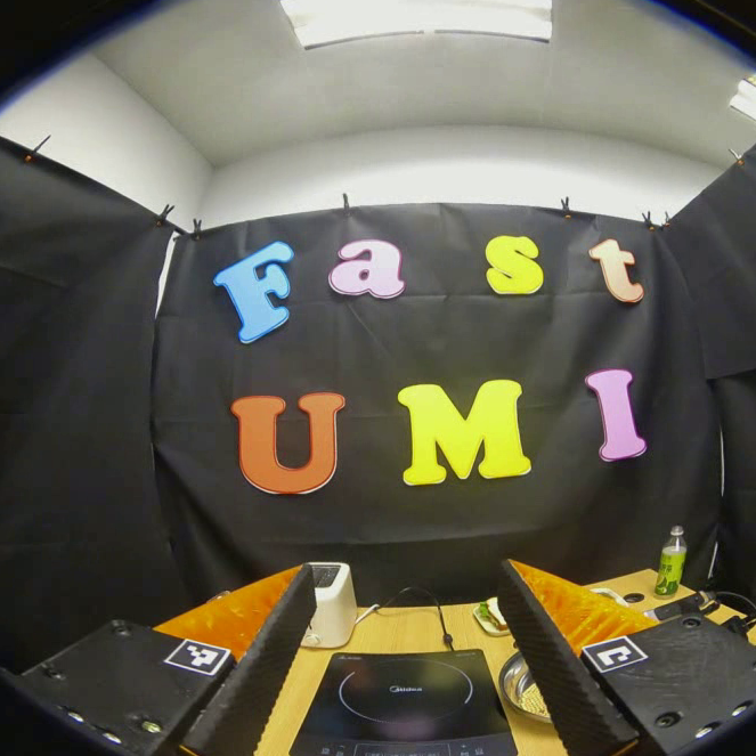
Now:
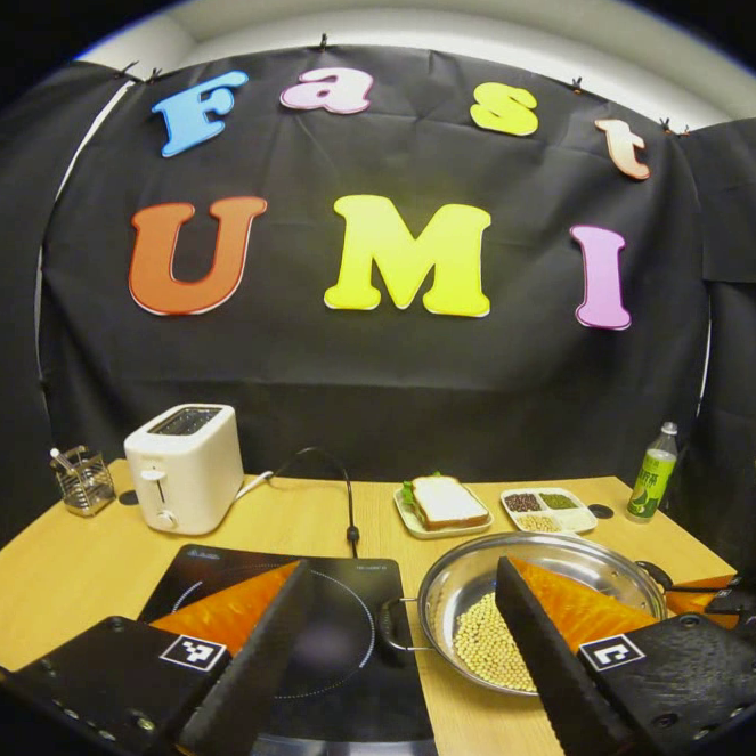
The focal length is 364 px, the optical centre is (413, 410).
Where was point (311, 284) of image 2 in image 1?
[390, 465]
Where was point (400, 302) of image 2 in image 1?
[461, 474]
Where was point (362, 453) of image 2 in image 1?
[447, 586]
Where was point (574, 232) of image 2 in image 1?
[589, 381]
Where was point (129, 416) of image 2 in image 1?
[252, 566]
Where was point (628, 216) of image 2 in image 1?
[632, 344]
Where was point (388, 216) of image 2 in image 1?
[441, 402]
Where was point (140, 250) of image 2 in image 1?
[245, 437]
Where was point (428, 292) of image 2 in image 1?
[481, 463]
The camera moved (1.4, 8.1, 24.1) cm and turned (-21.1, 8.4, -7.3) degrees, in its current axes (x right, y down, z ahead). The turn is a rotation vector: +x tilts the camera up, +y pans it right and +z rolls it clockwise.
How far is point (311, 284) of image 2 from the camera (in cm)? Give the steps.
In image 1: (390, 465)
Lens distortion: too large to triangulate
Depth ~ 66.6 cm
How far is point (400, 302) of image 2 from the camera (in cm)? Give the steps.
In image 1: (461, 474)
Lens distortion: too large to triangulate
Depth ~ 71.2 cm
